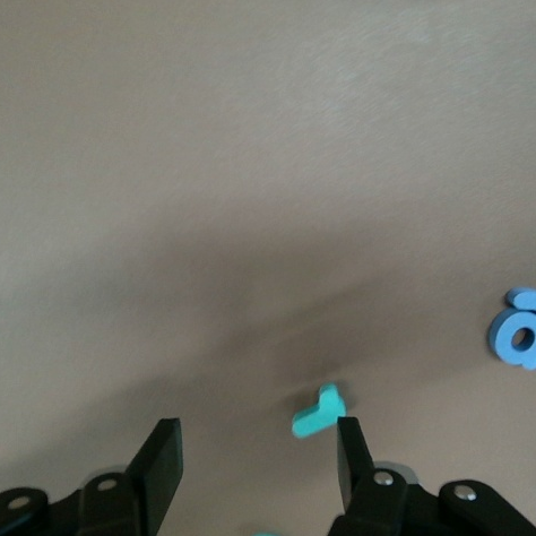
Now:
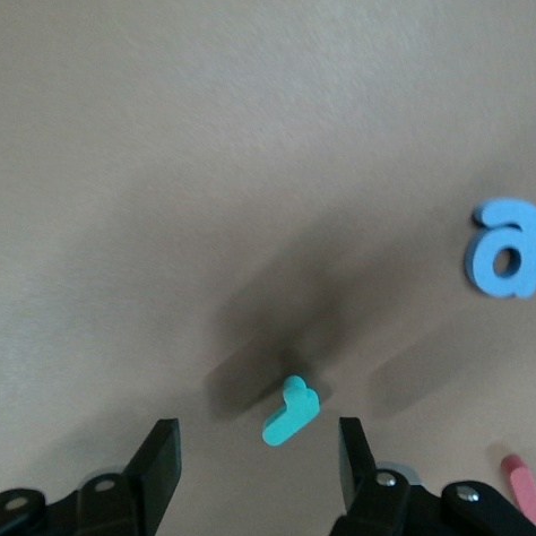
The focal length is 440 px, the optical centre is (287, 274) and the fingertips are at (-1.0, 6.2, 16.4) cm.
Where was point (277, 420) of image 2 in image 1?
[307, 416]
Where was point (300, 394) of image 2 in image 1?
[332, 399]
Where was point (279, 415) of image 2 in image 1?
[310, 413]
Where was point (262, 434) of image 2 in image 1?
[292, 426]
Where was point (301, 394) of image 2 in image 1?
[333, 399]
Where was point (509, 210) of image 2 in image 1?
[535, 300]
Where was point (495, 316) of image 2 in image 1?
[502, 378]
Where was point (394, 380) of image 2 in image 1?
[408, 406]
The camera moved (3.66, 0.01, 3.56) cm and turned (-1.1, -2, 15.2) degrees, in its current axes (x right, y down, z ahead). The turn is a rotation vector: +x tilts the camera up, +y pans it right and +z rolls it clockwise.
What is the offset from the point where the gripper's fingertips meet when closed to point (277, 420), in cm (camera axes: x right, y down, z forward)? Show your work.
In image 1: (307, 416)
Lens distortion: small
With the camera's turn undone = (307, 416) rotated by (1.1, 2, -15.2) degrees = (357, 395)
Parallax in x = 357 − 277 = 80 px
Pixels from centre = 357 − 287 = 70 px
Depth = (focal length × move right − pixels from centre × move ahead) / parallax = (440 × 3.66 − 70 × 3.56) / 80 = (1610.4 − 249.2) / 80 = 1361.2 / 80 = 17.0 cm
Right of the camera = (x − centre x) × depth / focal length = (277 − 287) × 17.0 / 440 = -0.4 cm
Down from the camera = (y − centre y) × depth / focal length = (420 − 274) × 17.0 / 440 = 5.6 cm
From the fingertips = (right, down, depth) − fingertips = (-0.4, 5.6, 17.0) − (-1.0, 6.2, 16.4) = (0.6, -0.6, 0.6) cm
Between the fingers? maybe
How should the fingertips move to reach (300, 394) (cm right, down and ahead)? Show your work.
In image 1: (332, 399)
Lens distortion: small
With the camera's turn undone = (332, 399) rotated by (1.1, 2, -15.2) degrees = (377, 373)
Parallax in x = 377 − 300 = 77 px
Pixels from centre = 377 − 287 = 90 px
Depth = (focal length × move right − pixels from centre × move ahead) / parallax = (440 × 3.66 − 90 × 3.56) / 77 = (1610.4 − 320.4) / 77 = 1290 / 77 = 16.8 cm
Right of the camera = (x − centre x) × depth / focal length = (300 − 287) × 16.8 / 440 = 0.5 cm
Down from the camera = (y − centre y) × depth / focal length = (394 − 274) × 16.8 / 440 = 4.6 cm
From the fingertips = (right, down, depth) − fingertips = (0.5, 4.6, 16.8) − (-1.0, 6.2, 16.4) = (1.5, -1.6, 0.4) cm
Between the fingers? maybe
